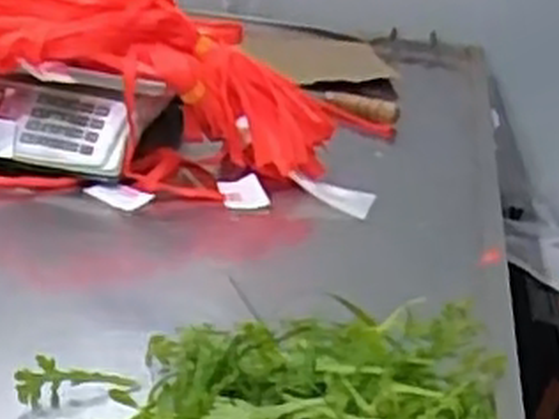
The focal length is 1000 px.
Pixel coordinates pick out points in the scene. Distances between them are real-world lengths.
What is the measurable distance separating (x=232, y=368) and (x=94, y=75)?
392 mm

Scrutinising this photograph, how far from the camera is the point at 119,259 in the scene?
97.4cm

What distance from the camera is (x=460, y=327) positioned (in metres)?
0.674

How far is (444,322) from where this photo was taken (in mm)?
673

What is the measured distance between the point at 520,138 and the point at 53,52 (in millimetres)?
766

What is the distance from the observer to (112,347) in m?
1.074

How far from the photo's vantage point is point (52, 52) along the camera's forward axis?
36.04 inches

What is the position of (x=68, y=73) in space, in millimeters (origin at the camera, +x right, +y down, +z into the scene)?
(-198, -128, 930)

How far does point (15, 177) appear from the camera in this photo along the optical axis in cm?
91.9

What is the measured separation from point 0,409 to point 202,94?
40.2 centimetres

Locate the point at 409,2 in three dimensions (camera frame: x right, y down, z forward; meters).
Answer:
(0.196, -0.315, 1.564)

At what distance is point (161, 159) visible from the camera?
99.2 cm

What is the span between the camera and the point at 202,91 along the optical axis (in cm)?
96.1

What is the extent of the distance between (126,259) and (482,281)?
337mm

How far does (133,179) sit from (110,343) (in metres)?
0.213

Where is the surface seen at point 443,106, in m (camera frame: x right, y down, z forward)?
(0.203, -0.128, 1.286)

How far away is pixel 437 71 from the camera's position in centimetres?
138.5

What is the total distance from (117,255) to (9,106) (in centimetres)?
17.8
